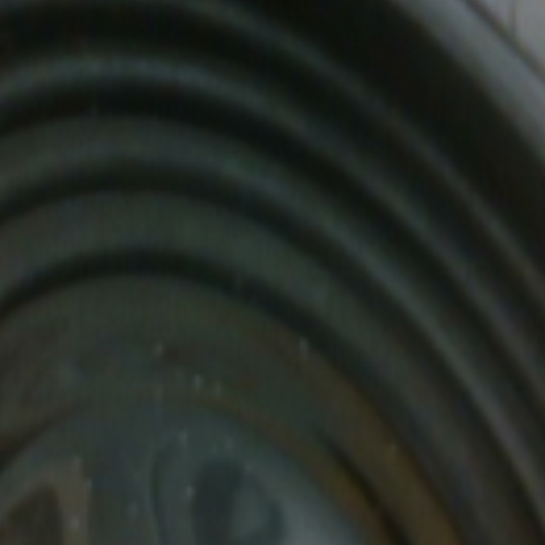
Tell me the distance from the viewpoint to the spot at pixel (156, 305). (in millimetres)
It's about 112 millimetres away.

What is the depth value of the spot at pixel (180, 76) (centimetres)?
Looks like 9.6 centimetres.

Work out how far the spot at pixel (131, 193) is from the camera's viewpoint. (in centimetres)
About 10.8 centimetres from the camera.

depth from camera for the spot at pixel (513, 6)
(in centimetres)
Estimated at 10.9 centimetres.

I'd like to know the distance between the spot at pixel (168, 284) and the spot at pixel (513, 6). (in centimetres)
Approximately 4.2 centimetres.

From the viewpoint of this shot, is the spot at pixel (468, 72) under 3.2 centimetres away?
No.

